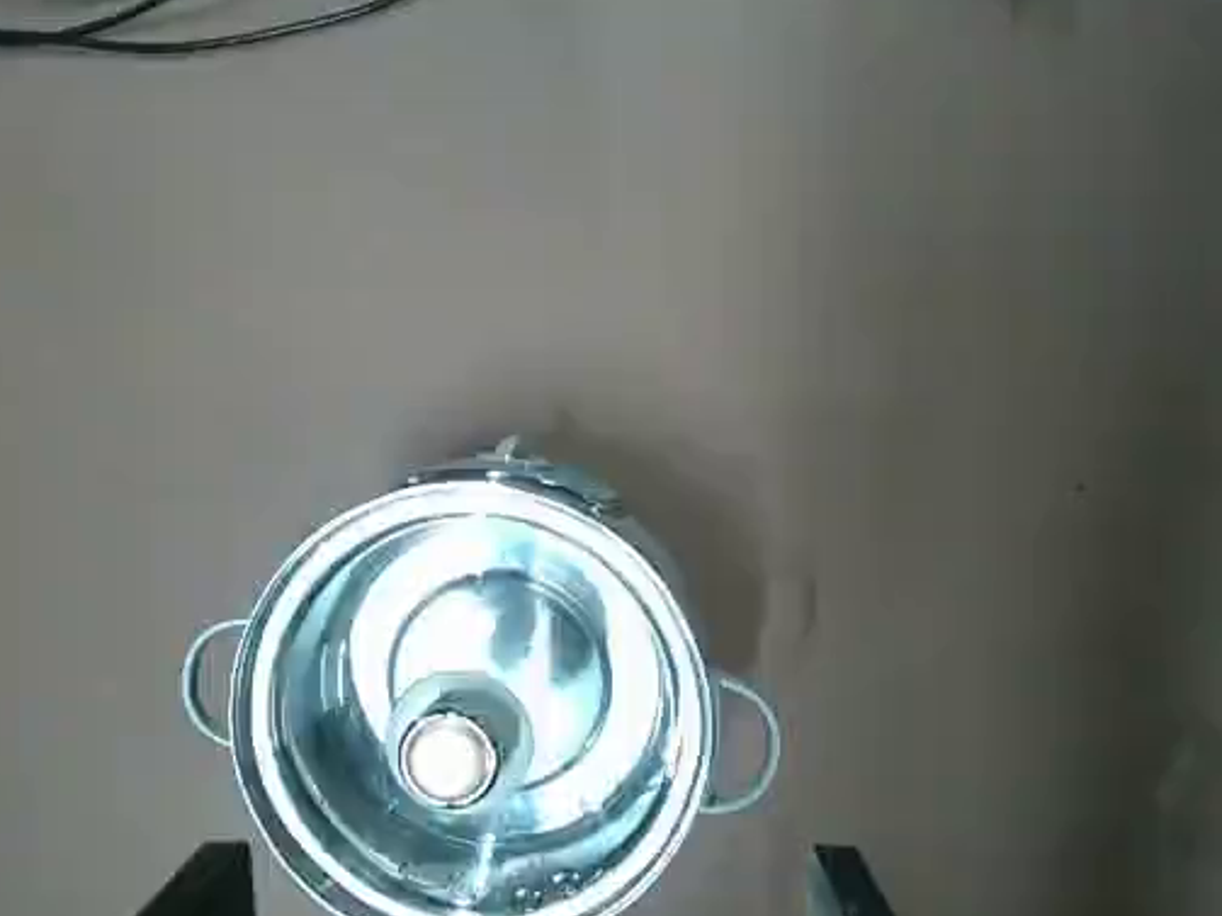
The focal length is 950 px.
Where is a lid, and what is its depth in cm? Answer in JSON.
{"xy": [472, 705], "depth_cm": 42.5}
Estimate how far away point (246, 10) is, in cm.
58.2
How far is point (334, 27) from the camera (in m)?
0.580
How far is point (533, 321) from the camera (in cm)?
58.8
